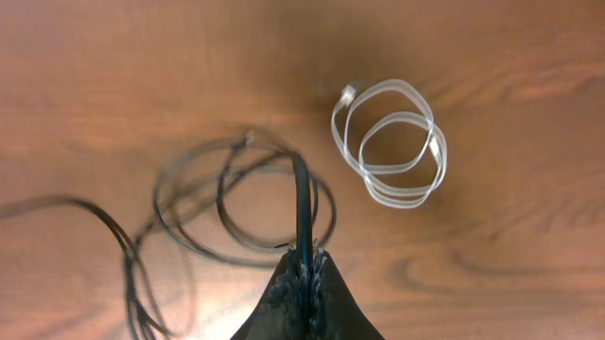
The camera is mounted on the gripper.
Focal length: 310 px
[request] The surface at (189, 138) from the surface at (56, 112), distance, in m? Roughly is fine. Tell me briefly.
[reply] About 0.16m apart.
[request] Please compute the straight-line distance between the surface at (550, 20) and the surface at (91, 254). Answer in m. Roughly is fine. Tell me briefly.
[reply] About 0.67m.
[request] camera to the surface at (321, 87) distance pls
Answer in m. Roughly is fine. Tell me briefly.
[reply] Maybe 0.39m.
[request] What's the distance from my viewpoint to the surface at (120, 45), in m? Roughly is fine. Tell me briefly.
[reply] Close to 0.38m.
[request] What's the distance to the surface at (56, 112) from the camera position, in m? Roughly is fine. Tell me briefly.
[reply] Close to 0.36m.
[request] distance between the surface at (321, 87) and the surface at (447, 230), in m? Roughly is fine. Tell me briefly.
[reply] Best guess: 0.24m.
